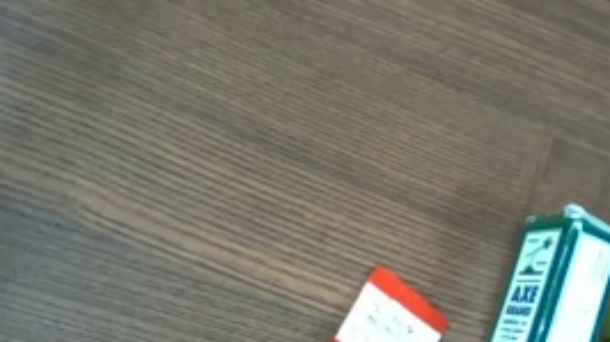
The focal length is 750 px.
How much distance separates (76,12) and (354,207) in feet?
0.39

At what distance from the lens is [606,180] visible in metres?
0.30

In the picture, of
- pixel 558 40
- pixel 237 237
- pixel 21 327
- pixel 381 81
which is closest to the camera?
pixel 21 327

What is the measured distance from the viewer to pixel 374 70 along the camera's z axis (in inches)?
11.39

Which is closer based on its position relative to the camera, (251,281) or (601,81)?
(251,281)

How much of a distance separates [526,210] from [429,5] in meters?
0.09

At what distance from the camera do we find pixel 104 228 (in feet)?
0.84

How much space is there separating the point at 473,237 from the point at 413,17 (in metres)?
0.09

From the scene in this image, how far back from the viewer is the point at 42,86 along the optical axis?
0.852 feet

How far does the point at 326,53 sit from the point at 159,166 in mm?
76

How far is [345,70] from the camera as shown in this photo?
286mm

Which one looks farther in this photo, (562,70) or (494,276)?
(562,70)

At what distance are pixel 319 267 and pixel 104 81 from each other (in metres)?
0.10

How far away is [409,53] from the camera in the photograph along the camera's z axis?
294mm

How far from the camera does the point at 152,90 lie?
0.880 ft

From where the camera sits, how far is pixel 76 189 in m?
0.26

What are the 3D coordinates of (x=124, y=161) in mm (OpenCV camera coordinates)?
(-62, -3, 262)

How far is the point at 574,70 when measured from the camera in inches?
12.20

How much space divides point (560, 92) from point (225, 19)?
139mm

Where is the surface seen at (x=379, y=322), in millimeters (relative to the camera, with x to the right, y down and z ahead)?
(27, 54, 264)

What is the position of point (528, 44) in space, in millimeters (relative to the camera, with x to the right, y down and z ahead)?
(92, -52, 307)

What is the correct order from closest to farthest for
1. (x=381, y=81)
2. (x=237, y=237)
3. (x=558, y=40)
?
1. (x=237, y=237)
2. (x=381, y=81)
3. (x=558, y=40)

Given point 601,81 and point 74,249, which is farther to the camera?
point 601,81
